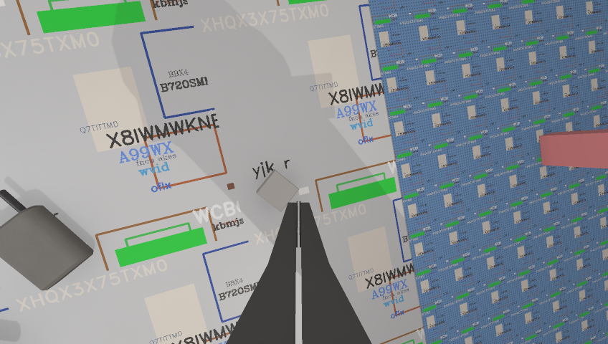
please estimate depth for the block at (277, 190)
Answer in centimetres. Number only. 19.5
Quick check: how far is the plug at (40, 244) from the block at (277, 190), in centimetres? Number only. 15.5
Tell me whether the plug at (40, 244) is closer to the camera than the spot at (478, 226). Yes
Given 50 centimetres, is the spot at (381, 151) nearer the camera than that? Yes
